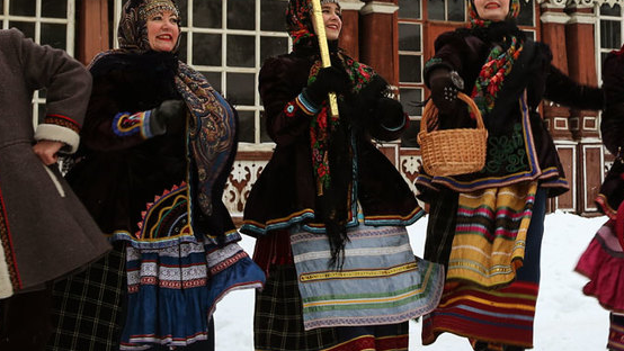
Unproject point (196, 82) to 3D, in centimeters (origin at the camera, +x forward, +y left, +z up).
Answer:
(434, 47, 38)

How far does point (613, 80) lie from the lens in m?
4.58

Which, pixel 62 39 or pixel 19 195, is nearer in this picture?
pixel 19 195

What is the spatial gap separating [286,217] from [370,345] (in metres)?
0.64

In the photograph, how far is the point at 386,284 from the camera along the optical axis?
4.37 m

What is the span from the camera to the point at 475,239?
14.4 ft

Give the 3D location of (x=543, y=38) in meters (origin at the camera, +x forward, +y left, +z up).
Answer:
(11.53, -2.61, 1.55)

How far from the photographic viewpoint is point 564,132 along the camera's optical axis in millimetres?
11283

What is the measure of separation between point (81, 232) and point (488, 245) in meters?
1.69

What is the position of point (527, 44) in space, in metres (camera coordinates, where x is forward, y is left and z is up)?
(4.59, -0.97, 0.59)

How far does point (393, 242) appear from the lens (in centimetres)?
444

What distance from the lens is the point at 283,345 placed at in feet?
14.4

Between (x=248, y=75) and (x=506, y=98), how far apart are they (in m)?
6.32

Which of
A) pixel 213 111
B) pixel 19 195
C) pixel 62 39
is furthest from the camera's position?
pixel 62 39

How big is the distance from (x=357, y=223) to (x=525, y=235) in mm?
716

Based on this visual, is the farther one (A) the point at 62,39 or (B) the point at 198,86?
(A) the point at 62,39

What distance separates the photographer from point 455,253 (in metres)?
4.45

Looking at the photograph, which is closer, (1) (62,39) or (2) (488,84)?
(2) (488,84)

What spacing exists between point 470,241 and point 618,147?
2.67 ft

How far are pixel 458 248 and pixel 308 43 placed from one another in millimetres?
1130

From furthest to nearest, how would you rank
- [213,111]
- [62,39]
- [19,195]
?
[62,39], [213,111], [19,195]

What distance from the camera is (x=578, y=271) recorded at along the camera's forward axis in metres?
4.56

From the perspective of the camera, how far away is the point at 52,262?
11.9 ft
